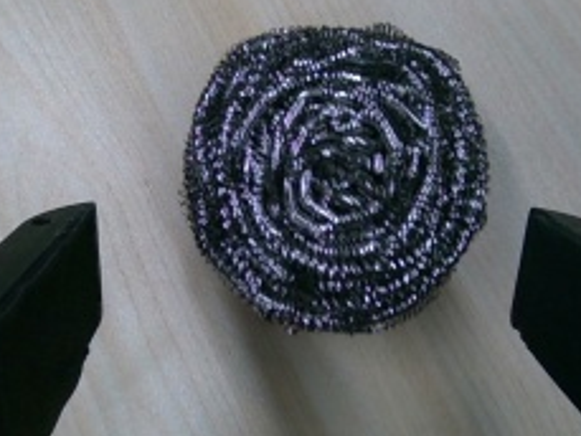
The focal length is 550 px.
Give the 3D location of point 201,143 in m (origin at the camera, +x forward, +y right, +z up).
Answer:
(0.100, -0.016, 0.014)

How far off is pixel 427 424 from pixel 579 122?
0.256ft

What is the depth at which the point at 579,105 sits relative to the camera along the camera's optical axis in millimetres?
131

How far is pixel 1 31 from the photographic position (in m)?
0.139

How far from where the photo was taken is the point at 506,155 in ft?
0.433

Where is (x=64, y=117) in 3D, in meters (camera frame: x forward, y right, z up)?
(0.138, -0.058, 0.026)

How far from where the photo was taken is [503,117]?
0.434 feet

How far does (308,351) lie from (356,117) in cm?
6.2

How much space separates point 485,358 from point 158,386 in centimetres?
7.7

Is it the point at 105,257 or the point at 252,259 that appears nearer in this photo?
the point at 252,259

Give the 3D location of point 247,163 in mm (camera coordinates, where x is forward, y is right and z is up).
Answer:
(97, -8, 10)

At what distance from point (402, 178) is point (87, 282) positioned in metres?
0.055

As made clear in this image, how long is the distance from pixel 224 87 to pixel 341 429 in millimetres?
84

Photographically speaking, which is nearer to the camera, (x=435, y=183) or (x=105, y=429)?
(x=435, y=183)

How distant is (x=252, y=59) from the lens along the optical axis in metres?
0.099

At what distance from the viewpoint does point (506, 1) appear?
133 mm

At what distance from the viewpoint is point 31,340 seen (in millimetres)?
69

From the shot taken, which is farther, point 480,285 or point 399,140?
point 480,285

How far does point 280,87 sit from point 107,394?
88 mm

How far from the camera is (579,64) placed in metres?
0.132

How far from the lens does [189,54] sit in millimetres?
137
